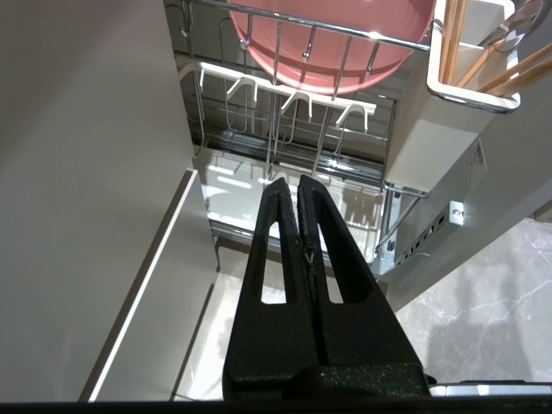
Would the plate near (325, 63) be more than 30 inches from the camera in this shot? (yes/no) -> no
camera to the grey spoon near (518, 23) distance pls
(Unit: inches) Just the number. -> 13.2
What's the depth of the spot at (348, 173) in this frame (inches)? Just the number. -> 27.9
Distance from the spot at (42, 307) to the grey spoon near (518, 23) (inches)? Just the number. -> 17.0
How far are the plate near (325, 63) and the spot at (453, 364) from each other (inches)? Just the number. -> 25.5
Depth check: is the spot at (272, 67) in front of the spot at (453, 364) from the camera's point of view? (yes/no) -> yes
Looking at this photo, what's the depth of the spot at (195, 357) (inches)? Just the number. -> 28.7
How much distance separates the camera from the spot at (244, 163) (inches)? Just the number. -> 29.4
